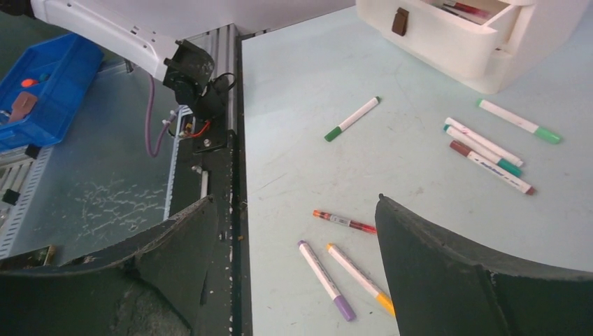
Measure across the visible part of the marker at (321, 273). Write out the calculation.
Physical size ≈ 12.2 cm
Edges: (299, 240), (352, 319)
Size in the image = sqrt((352 - 299)^2 + (319 - 240)^2) = 95 px
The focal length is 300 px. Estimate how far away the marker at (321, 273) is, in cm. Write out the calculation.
Depth = focal length * physical size / size in the image = 300 * 12.2 / 95 = 38.5 cm
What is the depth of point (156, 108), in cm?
69.1
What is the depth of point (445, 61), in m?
0.436
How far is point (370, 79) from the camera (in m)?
0.576
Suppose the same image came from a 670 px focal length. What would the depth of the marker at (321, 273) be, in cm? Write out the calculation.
Depth = focal length * physical size / size in the image = 670 * 12.2 / 95 = 86.0 cm
